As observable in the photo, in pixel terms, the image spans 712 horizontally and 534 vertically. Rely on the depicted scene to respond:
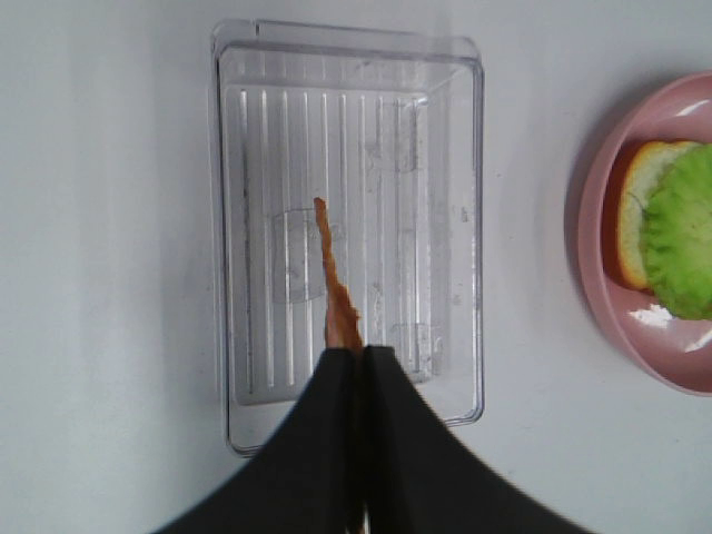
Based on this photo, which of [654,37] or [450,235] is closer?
[450,235]

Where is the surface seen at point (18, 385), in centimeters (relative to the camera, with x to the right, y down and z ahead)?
(-16.2, 6.9, 26.8)

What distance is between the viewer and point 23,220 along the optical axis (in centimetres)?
26.5

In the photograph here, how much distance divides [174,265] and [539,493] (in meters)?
0.27

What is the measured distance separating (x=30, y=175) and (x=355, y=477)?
0.770ft

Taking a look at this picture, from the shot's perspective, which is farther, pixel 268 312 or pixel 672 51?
pixel 672 51

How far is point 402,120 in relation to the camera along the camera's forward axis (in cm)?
32.0

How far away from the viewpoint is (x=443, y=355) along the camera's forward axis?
0.34m

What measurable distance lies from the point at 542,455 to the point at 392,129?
0.759ft

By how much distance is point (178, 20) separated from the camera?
0.921 feet

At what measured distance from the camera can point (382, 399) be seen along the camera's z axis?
9.2cm

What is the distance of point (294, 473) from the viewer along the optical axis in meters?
0.07

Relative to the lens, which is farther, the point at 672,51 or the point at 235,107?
the point at 672,51

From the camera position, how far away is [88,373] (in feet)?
0.91

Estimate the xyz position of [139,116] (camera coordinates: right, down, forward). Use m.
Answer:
(-0.108, -0.064, 0.278)

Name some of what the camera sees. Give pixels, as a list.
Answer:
- strip [332,278]

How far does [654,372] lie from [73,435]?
333 millimetres

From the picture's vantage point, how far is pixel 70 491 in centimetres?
27.7
